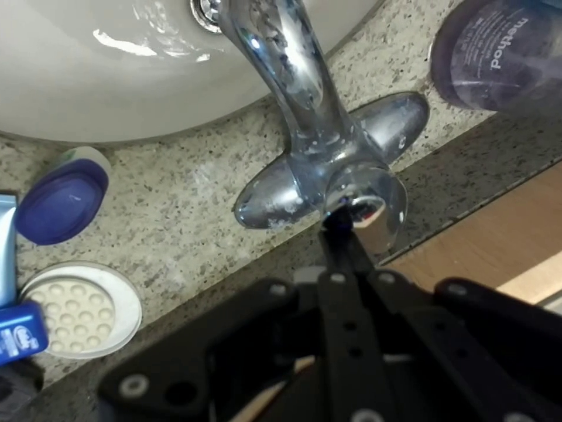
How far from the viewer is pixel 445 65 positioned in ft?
0.977

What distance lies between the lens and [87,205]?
0.237m

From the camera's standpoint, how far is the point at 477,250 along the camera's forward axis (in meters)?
0.252

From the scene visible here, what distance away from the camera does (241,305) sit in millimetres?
112

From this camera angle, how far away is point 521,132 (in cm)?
30.8

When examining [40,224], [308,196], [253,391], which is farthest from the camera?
[308,196]

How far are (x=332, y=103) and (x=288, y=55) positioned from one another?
0.038m

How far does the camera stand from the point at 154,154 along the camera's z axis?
290 mm

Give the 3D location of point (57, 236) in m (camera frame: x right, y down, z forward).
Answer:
(-0.128, 0.015, 0.239)

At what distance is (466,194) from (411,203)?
36 millimetres

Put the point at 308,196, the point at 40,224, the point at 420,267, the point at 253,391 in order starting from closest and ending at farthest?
the point at 253,391
the point at 40,224
the point at 420,267
the point at 308,196

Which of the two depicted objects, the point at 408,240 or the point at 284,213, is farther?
the point at 284,213

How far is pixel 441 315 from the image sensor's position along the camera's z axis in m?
0.103

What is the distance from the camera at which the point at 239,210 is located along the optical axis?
32.1cm

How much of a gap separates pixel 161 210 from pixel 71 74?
107 millimetres

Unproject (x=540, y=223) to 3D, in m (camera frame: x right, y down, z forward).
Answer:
(0.142, 0.007, 0.245)

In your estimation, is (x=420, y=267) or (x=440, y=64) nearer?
(x=420, y=267)

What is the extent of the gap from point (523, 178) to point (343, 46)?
14.1cm

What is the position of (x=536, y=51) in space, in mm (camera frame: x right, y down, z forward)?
(140, -87, 245)

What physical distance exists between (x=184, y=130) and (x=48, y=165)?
9.1 cm

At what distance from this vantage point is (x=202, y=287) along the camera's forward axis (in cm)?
34.9

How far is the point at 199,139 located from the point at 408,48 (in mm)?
156

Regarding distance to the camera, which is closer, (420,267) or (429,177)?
(420,267)
